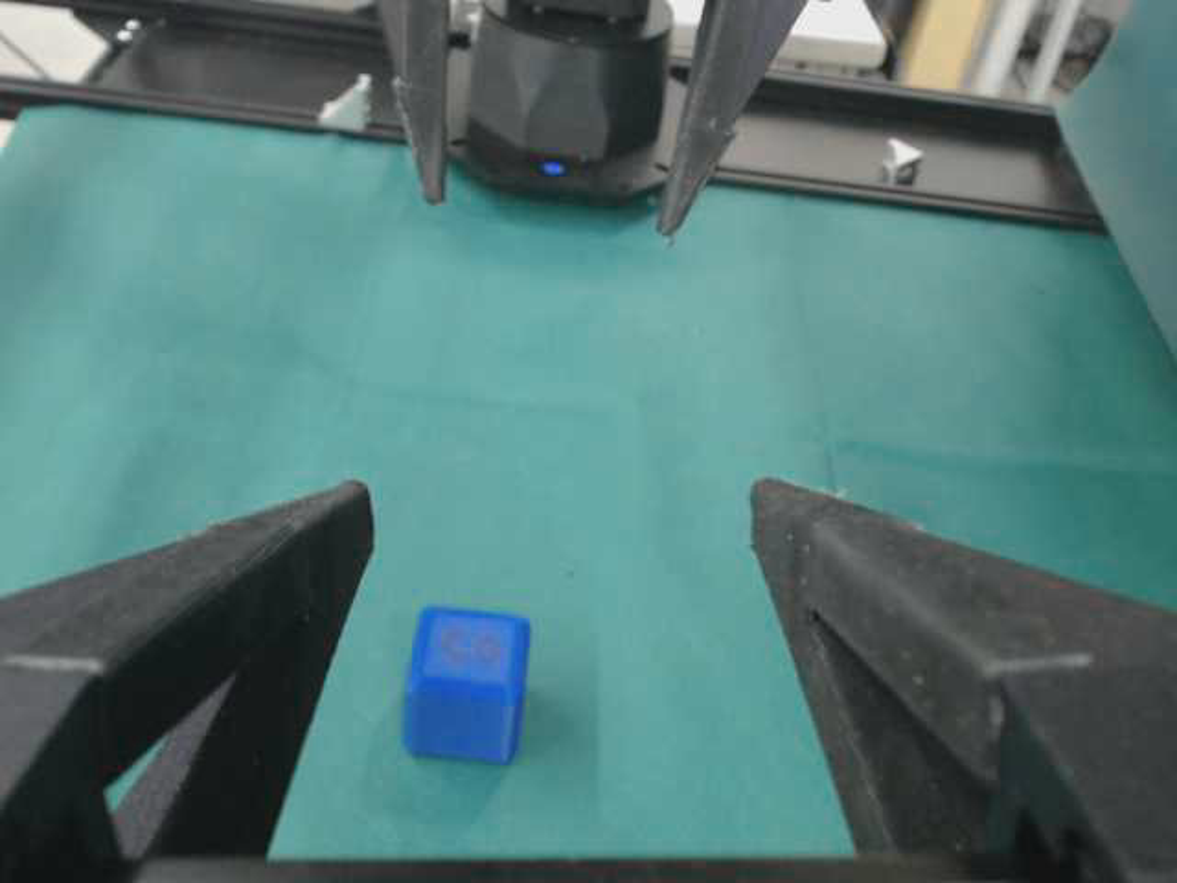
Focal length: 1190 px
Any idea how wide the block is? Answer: 40 mm
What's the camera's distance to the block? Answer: 399 mm
